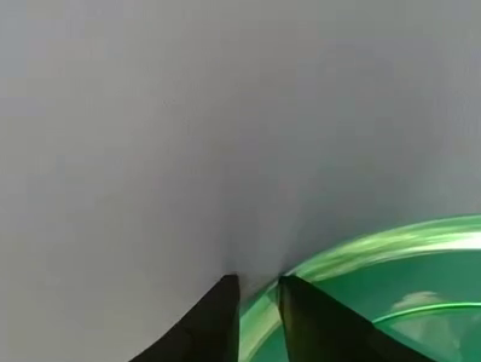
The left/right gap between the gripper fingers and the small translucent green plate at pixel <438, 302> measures 0.050 meters to the right.
